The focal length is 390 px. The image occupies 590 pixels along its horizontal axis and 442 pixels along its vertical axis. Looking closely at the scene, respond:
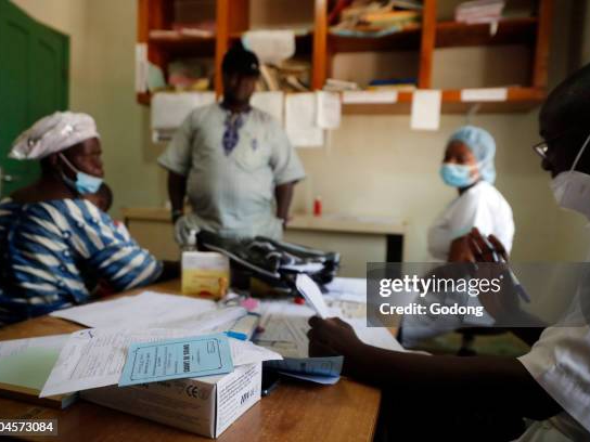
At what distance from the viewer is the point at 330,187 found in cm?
277

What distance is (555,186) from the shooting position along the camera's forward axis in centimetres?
78

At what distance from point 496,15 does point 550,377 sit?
2.21 meters

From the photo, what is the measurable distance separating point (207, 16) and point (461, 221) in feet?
7.75

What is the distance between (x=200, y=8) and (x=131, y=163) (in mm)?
1271

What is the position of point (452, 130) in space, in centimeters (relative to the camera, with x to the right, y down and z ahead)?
(103, -59, 251)

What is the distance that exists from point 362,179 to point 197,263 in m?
1.82

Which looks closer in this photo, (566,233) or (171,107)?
(566,233)

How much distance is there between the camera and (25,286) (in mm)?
967

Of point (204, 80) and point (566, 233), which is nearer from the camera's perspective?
point (566, 233)

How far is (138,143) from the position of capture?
3.10 meters

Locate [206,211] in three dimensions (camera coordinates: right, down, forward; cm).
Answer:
(-42, -4, 188)

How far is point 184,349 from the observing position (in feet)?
1.83

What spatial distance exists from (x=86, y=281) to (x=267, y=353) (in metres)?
0.77

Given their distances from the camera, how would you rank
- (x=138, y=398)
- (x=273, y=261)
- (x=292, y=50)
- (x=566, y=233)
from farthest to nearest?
(x=292, y=50)
(x=566, y=233)
(x=273, y=261)
(x=138, y=398)

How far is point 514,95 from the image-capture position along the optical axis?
2.09m

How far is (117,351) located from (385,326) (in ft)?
1.70

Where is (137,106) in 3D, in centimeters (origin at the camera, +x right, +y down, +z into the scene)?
(-122, -89, 308)

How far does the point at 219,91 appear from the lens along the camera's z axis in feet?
8.13

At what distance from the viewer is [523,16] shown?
2185 millimetres

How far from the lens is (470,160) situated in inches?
68.3

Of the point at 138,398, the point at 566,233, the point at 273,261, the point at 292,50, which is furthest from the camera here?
the point at 292,50
